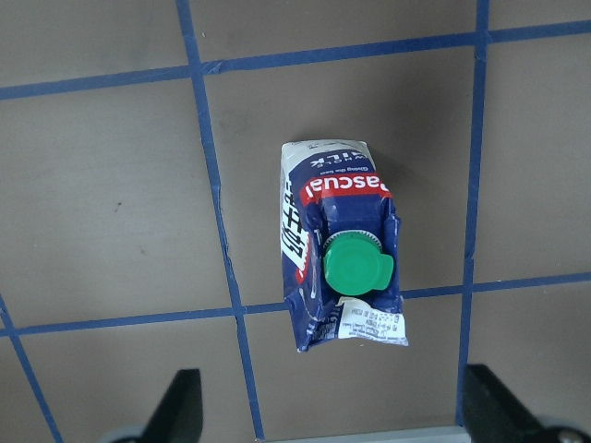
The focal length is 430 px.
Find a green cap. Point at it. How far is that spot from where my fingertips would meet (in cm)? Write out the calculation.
Where the fingertips would meet: pixel (329, 379), depth ≈ 16.0 cm
Green cap: pixel (357, 268), depth ≈ 21.5 cm
Forward = object depth - fingertip depth = 21.5 - 16.0 = 5.5 cm
Right of the fingertips ≈ 1.8 cm
Down from the fingertips ≈ -3.5 cm
Total distance = √(forward² + right² + down²) = √(5.5² + 1.8² + (-3.5)²) = 6.8 cm
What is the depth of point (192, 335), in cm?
46.0
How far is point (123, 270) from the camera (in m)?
0.429
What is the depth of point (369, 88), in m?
0.366
